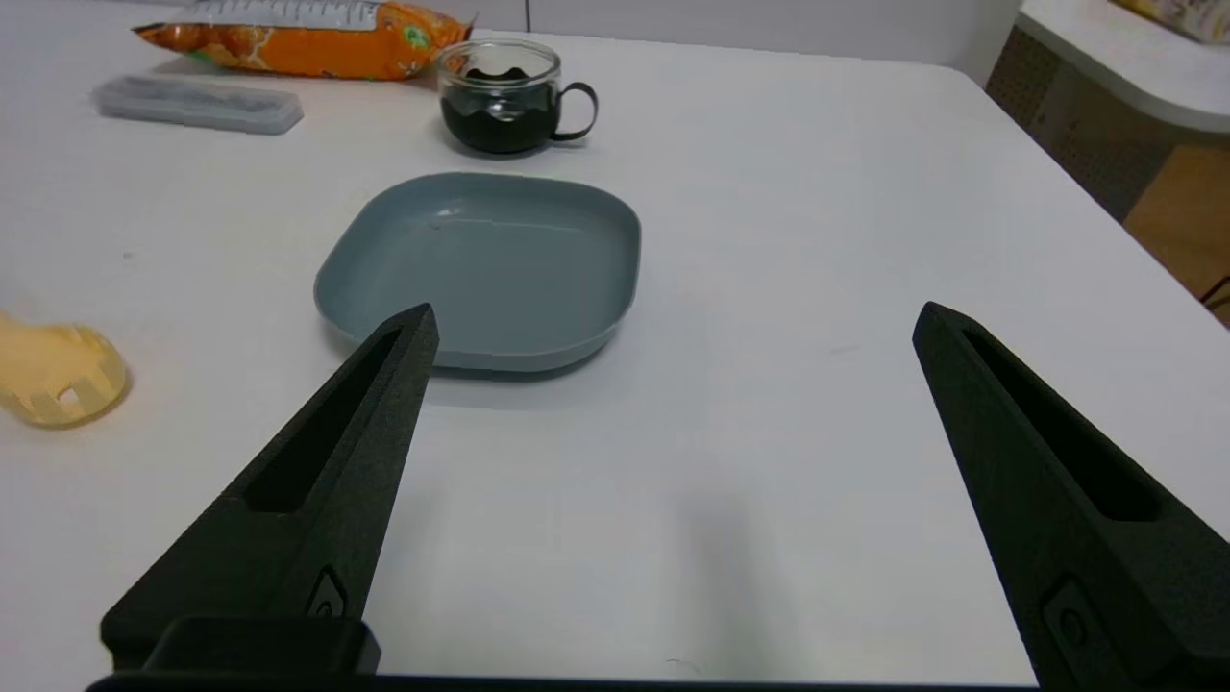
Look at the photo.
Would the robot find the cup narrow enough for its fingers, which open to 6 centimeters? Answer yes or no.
No.
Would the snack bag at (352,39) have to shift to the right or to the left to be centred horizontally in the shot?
Right.
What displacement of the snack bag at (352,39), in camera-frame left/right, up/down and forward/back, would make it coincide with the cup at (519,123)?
13.1 centimeters right; 8.7 centimeters down; 7.2 centimeters back.
